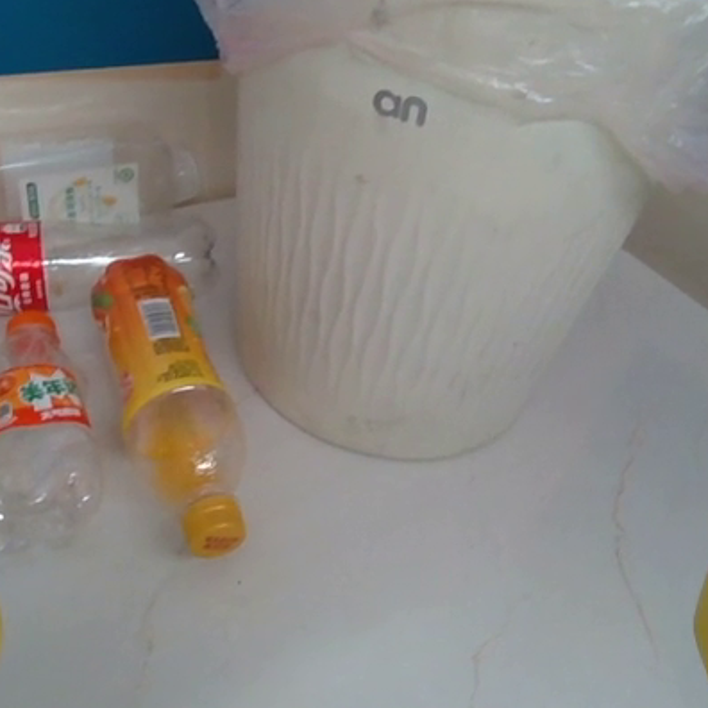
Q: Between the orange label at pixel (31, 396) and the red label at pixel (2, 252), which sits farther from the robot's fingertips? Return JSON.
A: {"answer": "red label"}
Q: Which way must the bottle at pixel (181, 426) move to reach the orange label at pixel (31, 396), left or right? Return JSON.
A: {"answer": "left"}
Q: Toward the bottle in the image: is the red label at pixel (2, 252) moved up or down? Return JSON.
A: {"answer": "down"}
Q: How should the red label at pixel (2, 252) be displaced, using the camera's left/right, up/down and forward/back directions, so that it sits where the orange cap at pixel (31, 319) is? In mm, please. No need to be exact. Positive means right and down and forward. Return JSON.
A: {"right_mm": 27, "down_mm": 43, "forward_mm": -19}
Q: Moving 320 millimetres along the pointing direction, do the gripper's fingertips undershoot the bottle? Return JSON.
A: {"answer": false}
